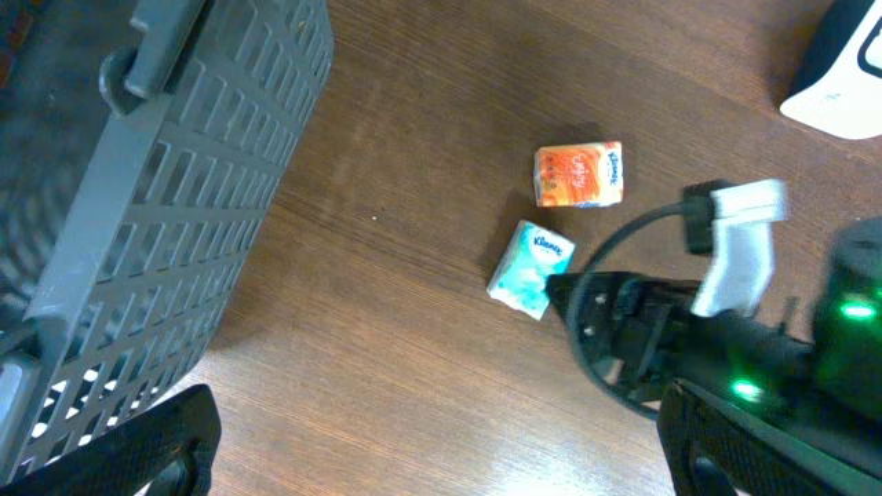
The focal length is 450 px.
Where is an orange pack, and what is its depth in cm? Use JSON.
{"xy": [580, 181], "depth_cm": 39.6}
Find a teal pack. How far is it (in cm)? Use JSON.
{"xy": [538, 256], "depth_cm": 39.1}
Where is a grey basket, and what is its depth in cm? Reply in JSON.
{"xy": [108, 332], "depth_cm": 21.6}
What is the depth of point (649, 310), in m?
0.245
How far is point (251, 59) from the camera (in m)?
0.233
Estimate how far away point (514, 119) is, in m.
0.420
